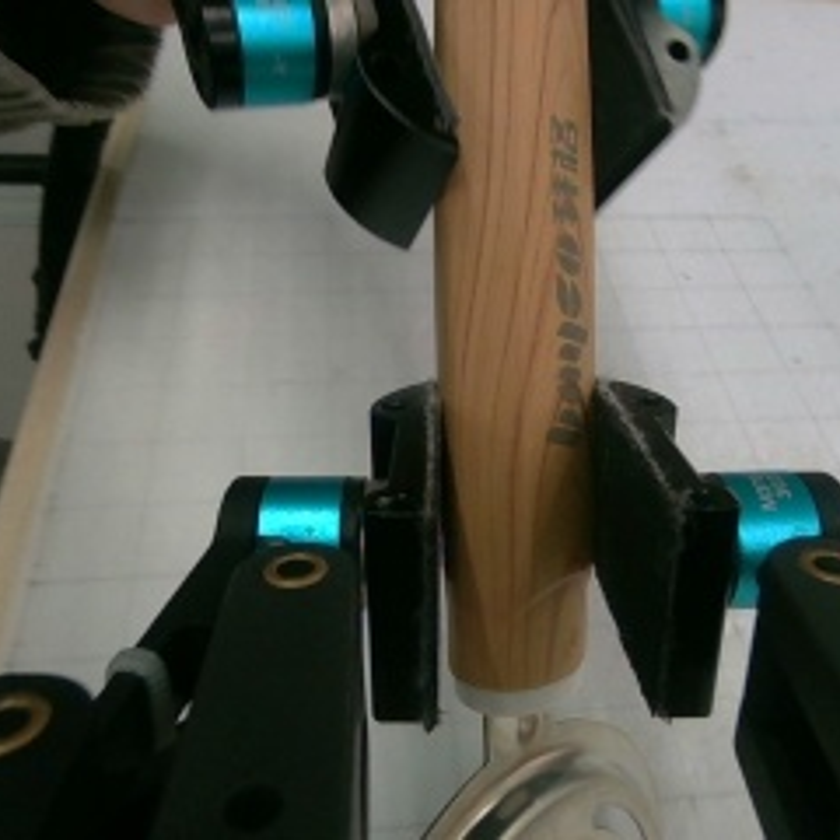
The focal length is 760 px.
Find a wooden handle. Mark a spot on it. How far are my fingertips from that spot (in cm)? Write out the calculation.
Where the fingertips would meet: pixel (499, 462), depth ≈ 11.2 cm
Wooden handle: pixel (537, 572), depth ≈ 8.6 cm
Ahead = object depth - fingertip depth = 8.6 - 11.2 = -2.6 cm
Right of the fingertips ≈ 0.2 cm
Down from the fingertips ≈ 1.1 cm
Total distance = √(ahead² + right² + down²) = √((-2.6)² + 0.2² + 1.1²) = 2.8 cm
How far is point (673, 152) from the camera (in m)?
0.32
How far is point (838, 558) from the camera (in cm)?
6.6
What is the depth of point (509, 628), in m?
0.09
